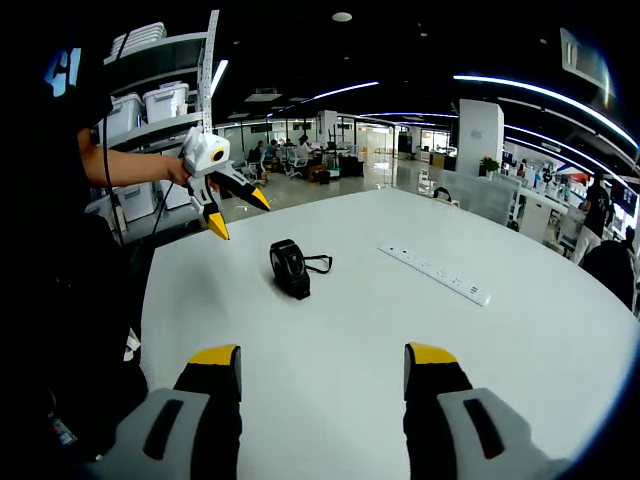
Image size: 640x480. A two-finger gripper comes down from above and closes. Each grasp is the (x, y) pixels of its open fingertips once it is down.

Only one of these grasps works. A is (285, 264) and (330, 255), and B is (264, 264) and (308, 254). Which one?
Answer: B

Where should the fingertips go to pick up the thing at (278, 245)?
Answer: [[266, 269], [309, 254]]

